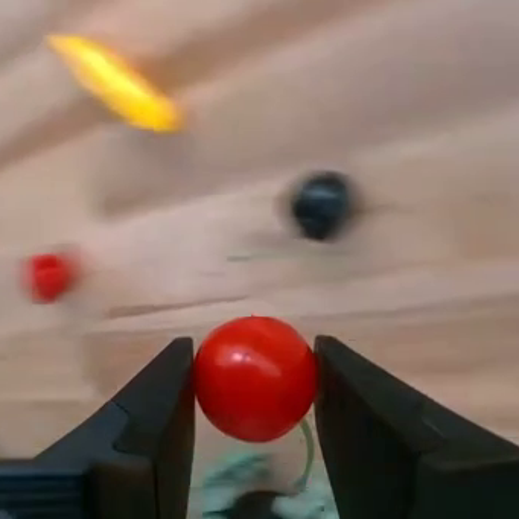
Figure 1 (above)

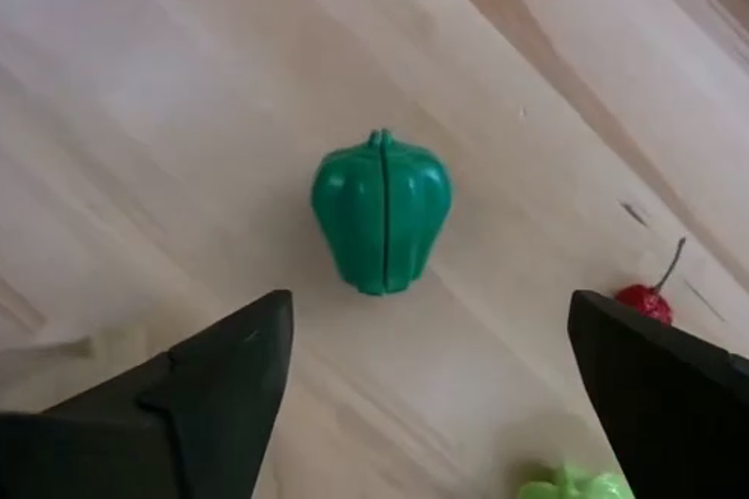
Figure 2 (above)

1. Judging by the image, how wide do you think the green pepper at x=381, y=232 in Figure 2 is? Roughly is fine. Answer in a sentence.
It measures about 5 centimeters.
